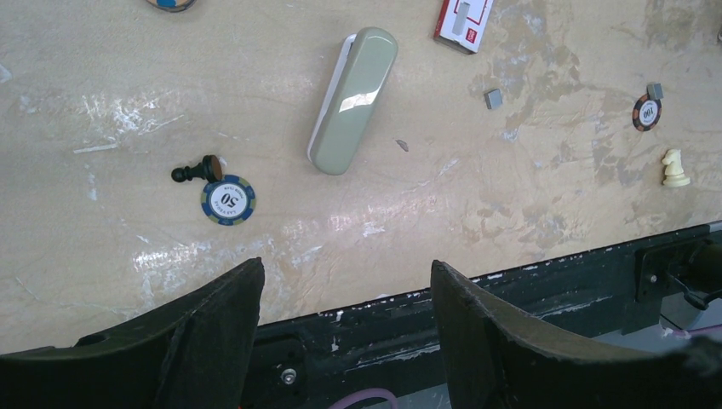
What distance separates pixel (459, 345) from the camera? 107 millimetres.
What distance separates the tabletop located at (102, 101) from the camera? 243 millimetres.
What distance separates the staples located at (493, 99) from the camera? 331 millimetres.
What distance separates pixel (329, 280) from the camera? 326 millimetres.
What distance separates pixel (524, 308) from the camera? 402 millimetres.
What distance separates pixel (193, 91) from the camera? 259 millimetres.
